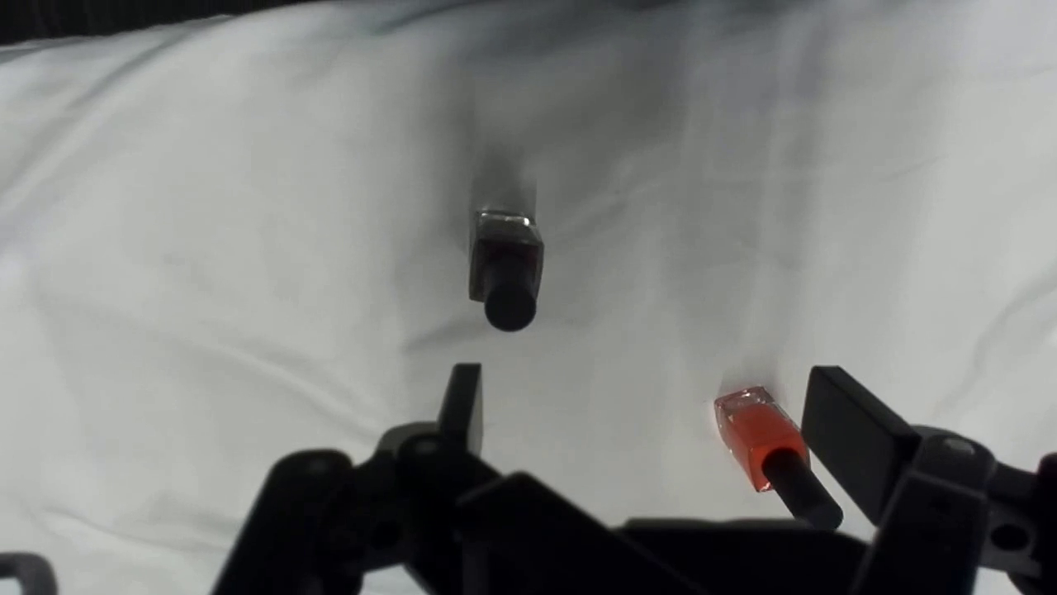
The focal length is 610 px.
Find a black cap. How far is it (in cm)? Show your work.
Position in the image: (805, 497)
Opposite edges: (785, 504), (818, 480)
Apparent size = √((818 − 785)² + (504 − 480)²) = 41 px
Actual size ≈ 1.7 cm
Depth = focal length × actual size ÷ apparent size = 610 × 1.7 ÷ 41 = 25.3 cm
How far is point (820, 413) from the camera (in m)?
0.152
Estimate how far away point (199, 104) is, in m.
0.243
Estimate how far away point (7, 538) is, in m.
0.303
